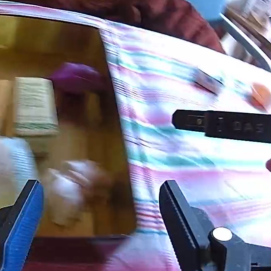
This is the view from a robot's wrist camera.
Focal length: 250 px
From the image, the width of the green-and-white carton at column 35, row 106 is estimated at 35 millimetres.
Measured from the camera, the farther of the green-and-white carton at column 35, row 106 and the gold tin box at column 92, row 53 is the gold tin box.
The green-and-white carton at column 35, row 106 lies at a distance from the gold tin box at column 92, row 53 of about 156 millimetres.
